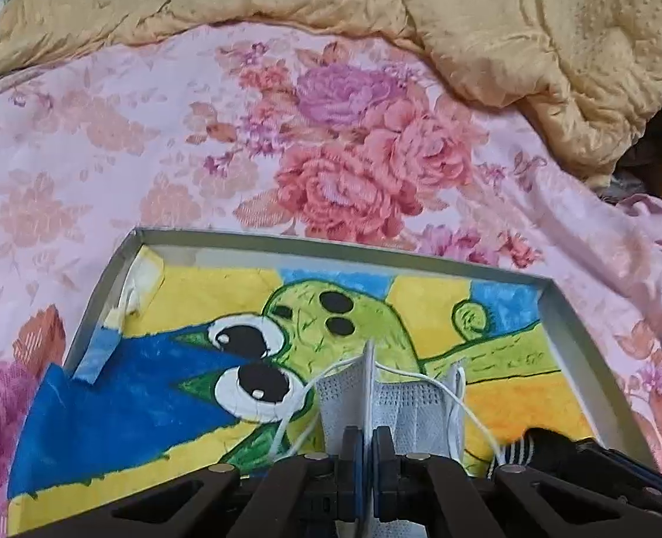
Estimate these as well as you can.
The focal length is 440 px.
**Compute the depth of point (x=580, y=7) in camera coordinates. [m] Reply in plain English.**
Its depth is about 0.565m.

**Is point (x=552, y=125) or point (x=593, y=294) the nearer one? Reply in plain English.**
Point (x=593, y=294) is the nearer one.

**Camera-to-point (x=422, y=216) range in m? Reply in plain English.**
0.428m.

